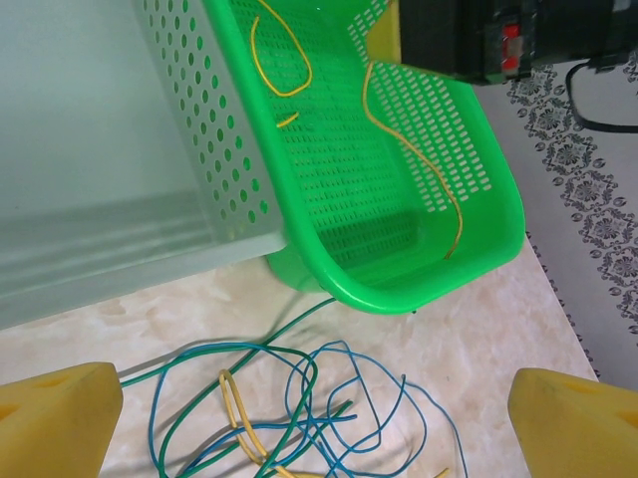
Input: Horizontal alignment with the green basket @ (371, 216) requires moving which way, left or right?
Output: Right.
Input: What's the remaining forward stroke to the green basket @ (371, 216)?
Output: 286 mm.
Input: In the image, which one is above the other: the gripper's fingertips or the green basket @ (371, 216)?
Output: The green basket @ (371, 216).
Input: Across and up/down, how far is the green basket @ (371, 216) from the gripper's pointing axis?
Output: Right: 54 mm and down: 74 mm.
